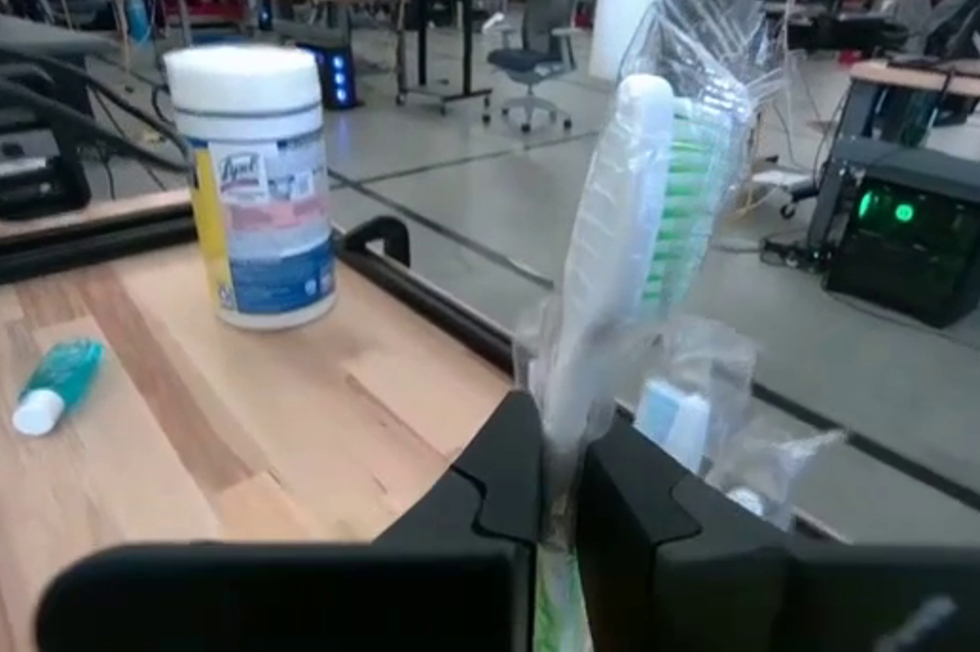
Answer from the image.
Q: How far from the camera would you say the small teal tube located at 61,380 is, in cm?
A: 42.3cm from the camera.
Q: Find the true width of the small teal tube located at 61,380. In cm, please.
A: roughly 3.9cm
